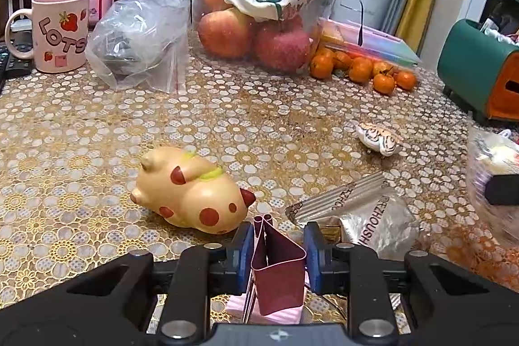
Query: Suppose someone insists the spotted pig toy seen at 191,191 is not farther from the camera than the pink mug seen at 59,29. Are they wrong or right?
Result: right
Query: If a tape measure were stretched from the pink mug seen at 59,29 to the silver foil packet seen at 376,218, which way would it unroll in the image, right or left?
Result: right
Query: Held up as a printed transparency and seen from its printed side, which side of the pink mug seen at 59,29 would the silver foil packet seen at 376,218 be on, left or right?
Result: right
Query: In a horizontally mirrored copy of this shot, the spotted pig toy seen at 191,191 sits on which side of the small striped toy seen at 379,139, right or left?
Result: right
Query: The plastic bag seen at 138,47 would fall on which page of a book spread, right or left, if the image is printed as-is?
Result: left
